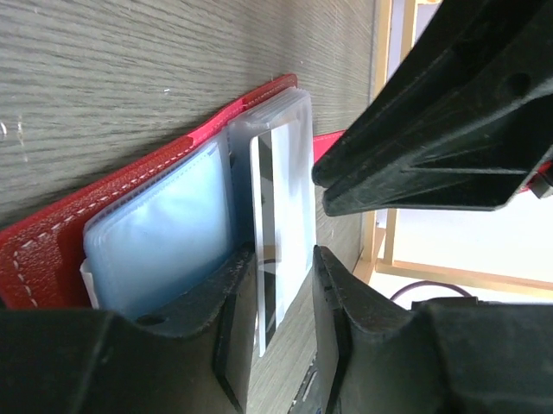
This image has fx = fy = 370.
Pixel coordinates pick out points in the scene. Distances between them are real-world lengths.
the spot at (424, 175) distance from the spot at (237, 360):
10.1 centimeters
the spot at (237, 360) range from camera:
9.8 centimeters
sensor-to-spot at (424, 175) distance:
14.8 centimeters
the spot at (347, 249) distance from viewpoint:
41.2 centimeters
lens-to-spot at (6, 74) distance:
6.5 centimeters
the spot at (524, 165) camera depth:
13.8 centimeters
camera range to the spot at (141, 80):
9.5 centimeters
the spot at (6, 74)–the spot at (30, 284) distance:
3.7 centimeters
